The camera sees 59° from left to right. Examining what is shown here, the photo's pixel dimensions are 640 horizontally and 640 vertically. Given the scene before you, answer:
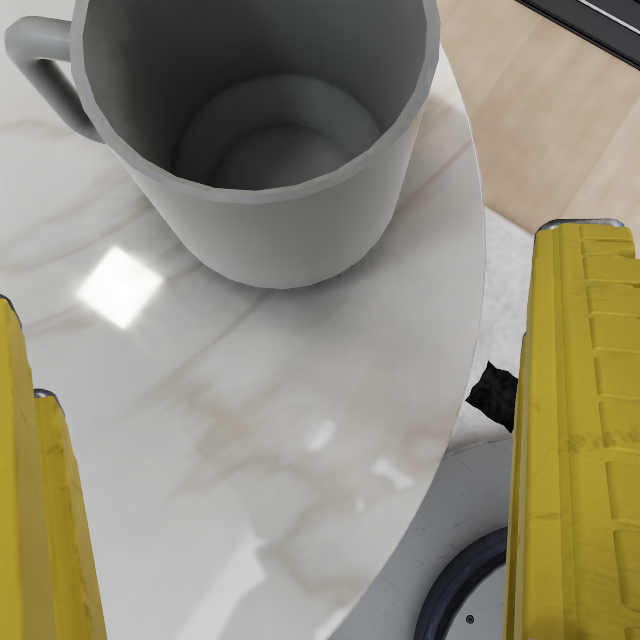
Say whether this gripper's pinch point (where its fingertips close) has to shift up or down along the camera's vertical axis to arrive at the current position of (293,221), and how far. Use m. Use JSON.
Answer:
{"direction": "up", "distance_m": 0.032}

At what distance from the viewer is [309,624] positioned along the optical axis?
0.809 feet

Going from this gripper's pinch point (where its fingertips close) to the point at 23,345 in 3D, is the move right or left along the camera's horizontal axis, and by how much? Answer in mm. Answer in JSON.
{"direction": "left", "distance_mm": 59}

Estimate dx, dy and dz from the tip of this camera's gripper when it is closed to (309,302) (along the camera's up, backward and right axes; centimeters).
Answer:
(1.0, -12.8, 0.4)

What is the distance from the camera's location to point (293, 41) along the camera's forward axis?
0.25 m

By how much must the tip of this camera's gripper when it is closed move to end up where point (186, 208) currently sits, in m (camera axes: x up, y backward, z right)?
(0.036, -0.024, -0.031)

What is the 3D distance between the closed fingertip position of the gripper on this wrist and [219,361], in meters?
0.13

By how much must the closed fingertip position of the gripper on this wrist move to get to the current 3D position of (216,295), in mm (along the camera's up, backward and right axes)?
(14, -129, -41)

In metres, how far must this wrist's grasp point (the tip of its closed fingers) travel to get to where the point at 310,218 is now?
0.04

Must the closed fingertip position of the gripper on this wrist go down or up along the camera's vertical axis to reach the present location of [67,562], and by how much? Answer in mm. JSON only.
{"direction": "down", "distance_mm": 43}

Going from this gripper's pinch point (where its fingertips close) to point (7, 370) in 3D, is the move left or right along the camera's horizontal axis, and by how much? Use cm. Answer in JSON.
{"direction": "left", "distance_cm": 4.9}

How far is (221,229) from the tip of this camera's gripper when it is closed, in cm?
5.1

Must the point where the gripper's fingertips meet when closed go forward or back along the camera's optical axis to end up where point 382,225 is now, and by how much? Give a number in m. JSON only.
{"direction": "forward", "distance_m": 0.088}

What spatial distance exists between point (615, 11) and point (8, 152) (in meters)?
0.95

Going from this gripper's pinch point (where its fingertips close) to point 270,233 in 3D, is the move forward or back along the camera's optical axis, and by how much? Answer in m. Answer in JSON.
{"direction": "forward", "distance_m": 0.034}

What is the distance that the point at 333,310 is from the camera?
27.4 cm

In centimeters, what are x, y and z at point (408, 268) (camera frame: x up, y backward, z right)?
(2.5, -27.7, 4.3)

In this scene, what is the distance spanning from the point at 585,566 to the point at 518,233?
809 mm

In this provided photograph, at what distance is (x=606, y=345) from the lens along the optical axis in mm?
92

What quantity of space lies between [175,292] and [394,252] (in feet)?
0.36
